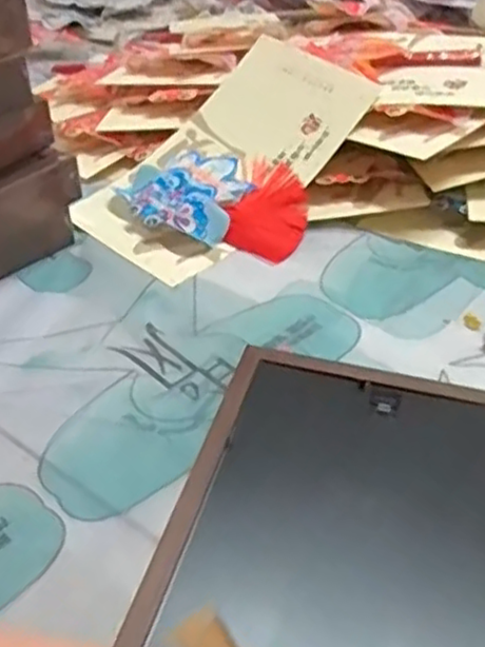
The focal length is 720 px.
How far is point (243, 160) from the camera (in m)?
0.726
